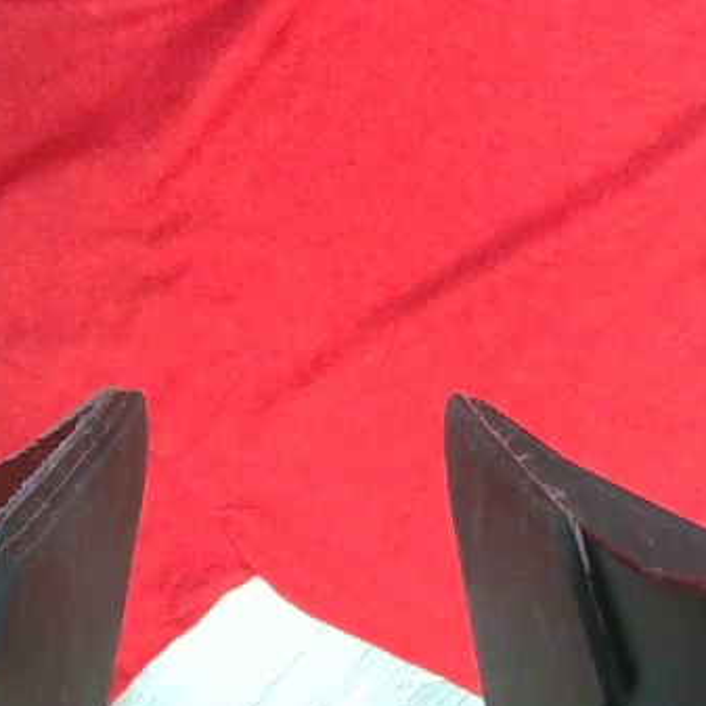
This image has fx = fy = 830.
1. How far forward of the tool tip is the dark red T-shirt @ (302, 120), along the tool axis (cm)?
16.8 cm
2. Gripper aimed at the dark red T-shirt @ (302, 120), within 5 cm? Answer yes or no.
no
